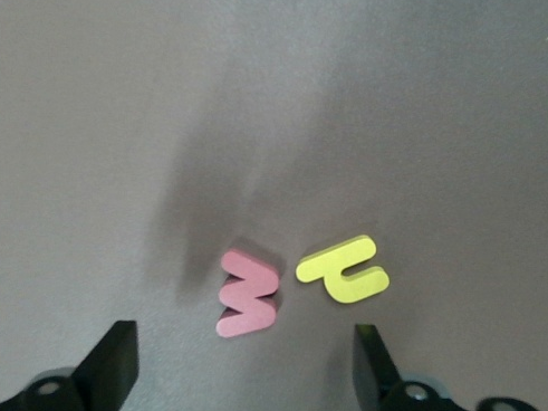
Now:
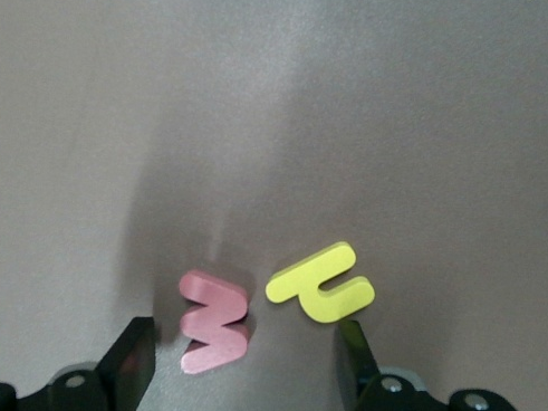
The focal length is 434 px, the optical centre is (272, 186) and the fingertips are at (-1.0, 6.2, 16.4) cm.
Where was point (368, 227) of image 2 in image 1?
[388, 224]
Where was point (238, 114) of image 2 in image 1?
[284, 116]
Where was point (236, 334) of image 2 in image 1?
[266, 306]
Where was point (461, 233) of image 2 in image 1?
[468, 237]
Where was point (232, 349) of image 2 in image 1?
[262, 318]
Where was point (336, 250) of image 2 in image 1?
[359, 242]
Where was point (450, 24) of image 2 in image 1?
[476, 55]
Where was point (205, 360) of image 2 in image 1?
[238, 326]
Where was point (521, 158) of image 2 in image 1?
[526, 177]
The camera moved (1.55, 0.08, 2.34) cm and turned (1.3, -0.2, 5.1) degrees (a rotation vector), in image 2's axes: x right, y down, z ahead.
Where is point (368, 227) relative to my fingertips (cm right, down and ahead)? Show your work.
Match in image 1: (388, 224)
Lens distortion: small
With the camera's turn undone = (388, 224) rotated by (-1.3, 0.2, -5.1) degrees = (393, 223)
Parallax in x = 393 - 368 = 25 px
Pixels from centre = 393 - 272 = 121 px
Depth = (focal length * move right - pixels from centre * move ahead) / parallax = (434 * 1.55 - 121 * 2.34) / 25 = (672.7 - 283.14) / 25 = 389.56 / 25 = 15.6 cm
Right of the camera = (x - centre x) * depth / focal length = (368 - 272) * 15.6 / 434 = 3.5 cm
Down from the camera = (y - centre y) * depth / focal length = (227 - 186) * 15.6 / 434 = 1.5 cm
Offset = (right, down, depth) - fingertips = (3.5, 1.5, 15.6) - (-1.0, 6.2, 16.4) = (4.5, -4.7, -0.8) cm
Is that point where the fingertips would close? no
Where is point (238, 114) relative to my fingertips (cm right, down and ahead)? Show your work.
Match in image 1: (284, 116)
Lens distortion: small
With the camera's turn undone = (284, 116) rotated by (-1.3, 0.2, -5.1) degrees = (280, 125)
Parallax in x = 280 - 238 = 42 px
Pixels from centre = 280 - 272 = 8 px
Depth = (focal length * move right - pixels from centre * move ahead) / parallax = (434 * 1.55 - 8 * 2.34) / 42 = (672.7 - 18.72) / 42 = 653.98 / 42 = 15.6 cm
Right of the camera = (x - centre x) * depth / focal length = (238 - 272) * 15.6 / 434 = -1.2 cm
Down from the camera = (y - centre y) * depth / focal length = (114 - 186) * 15.6 / 434 = -2.6 cm
Offset = (right, down, depth) - fingertips = (-1.2, -2.6, 15.6) - (-1.0, 6.2, 16.4) = (-0.2, -8.8, -0.8) cm
Is that point where the fingertips would close? no
